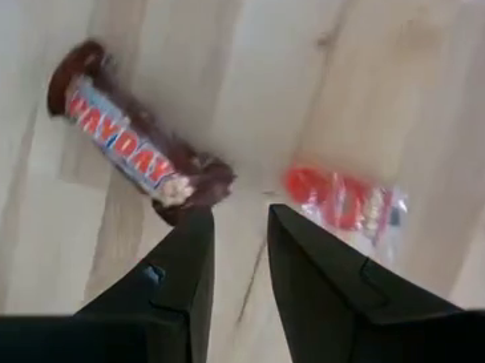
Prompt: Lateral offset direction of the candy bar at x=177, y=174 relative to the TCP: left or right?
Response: left

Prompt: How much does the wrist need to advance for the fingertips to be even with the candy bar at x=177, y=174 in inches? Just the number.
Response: 3.2

